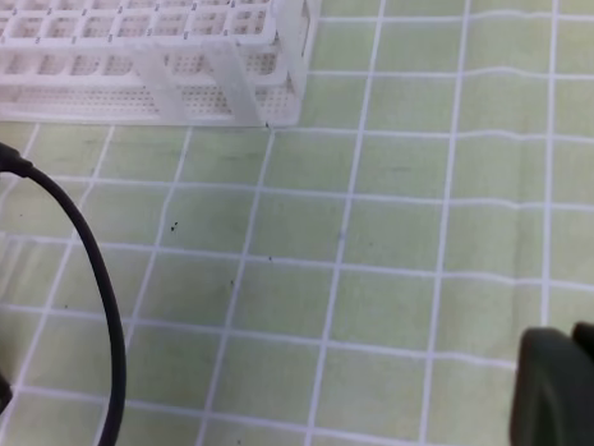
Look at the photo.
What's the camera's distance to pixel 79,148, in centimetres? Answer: 43.4
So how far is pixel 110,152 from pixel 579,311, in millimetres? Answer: 254
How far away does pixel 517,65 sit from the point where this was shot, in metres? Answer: 0.411
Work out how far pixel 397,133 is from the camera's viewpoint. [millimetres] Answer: 403
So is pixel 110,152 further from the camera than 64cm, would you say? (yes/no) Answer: no
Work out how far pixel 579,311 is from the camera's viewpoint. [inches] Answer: 13.4
